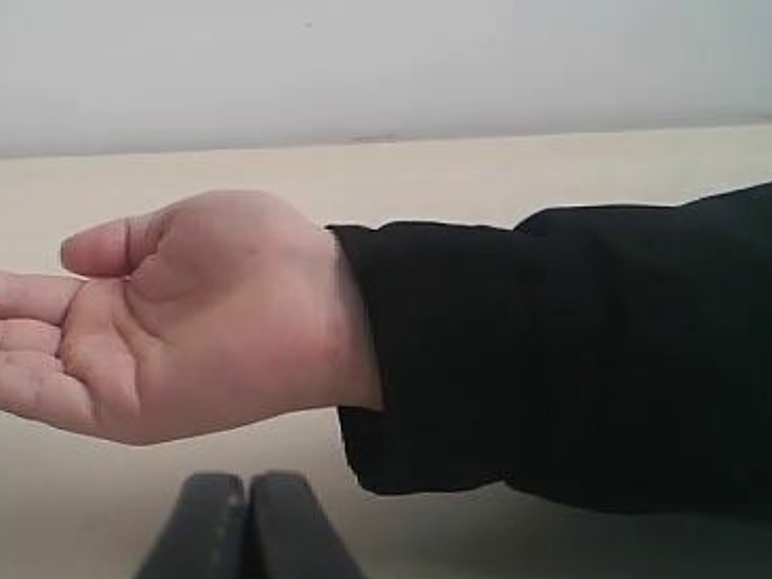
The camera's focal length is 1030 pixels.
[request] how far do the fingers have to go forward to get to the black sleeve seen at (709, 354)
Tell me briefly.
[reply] The axial distance from the jaws to the black sleeve seen at (709, 354) is 6.0 in.
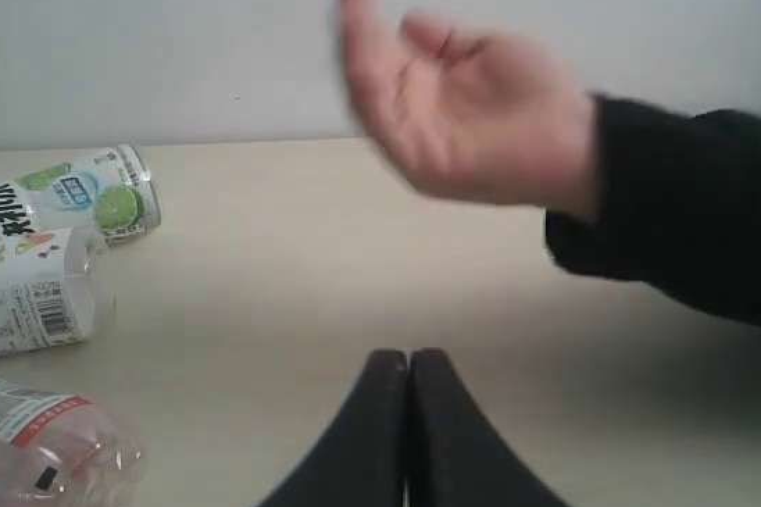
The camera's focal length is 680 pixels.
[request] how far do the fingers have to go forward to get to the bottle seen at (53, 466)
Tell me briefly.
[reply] The axial distance from the jaws to the bottle seen at (53, 466) is 5.4 in.
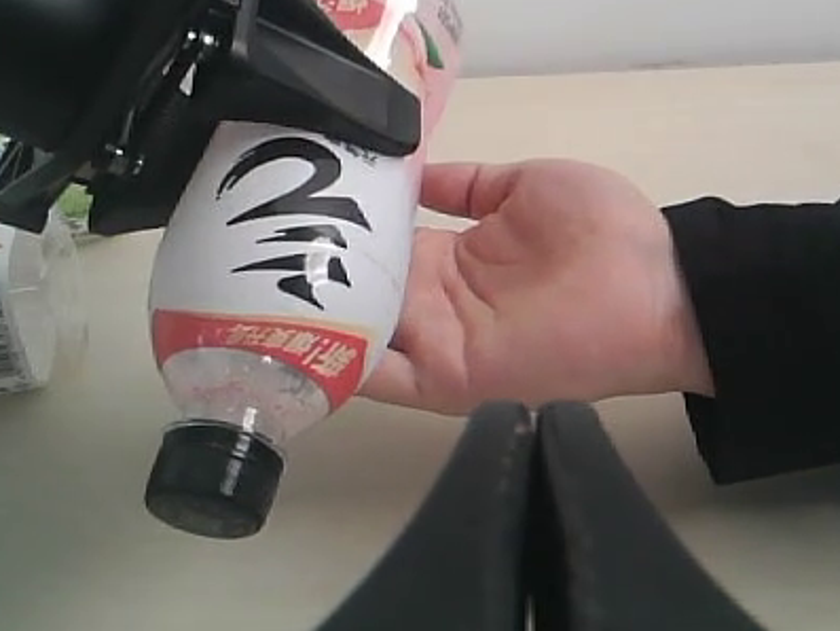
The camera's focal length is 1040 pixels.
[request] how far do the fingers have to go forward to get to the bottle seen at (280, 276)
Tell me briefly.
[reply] The axial distance from the jaws to the bottle seen at (280, 276) is 4.4 in.
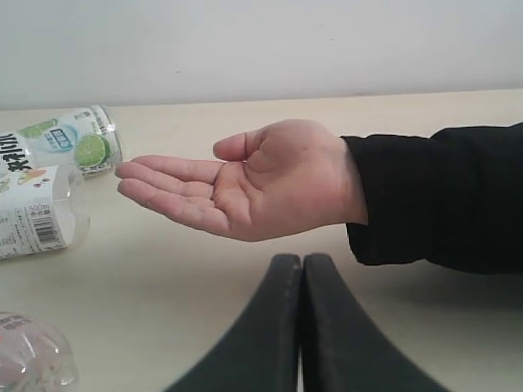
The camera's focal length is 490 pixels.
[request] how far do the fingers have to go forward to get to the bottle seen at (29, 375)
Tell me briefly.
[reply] The axial distance from the jaws to the bottle seen at (29, 375) is 6.1 in.
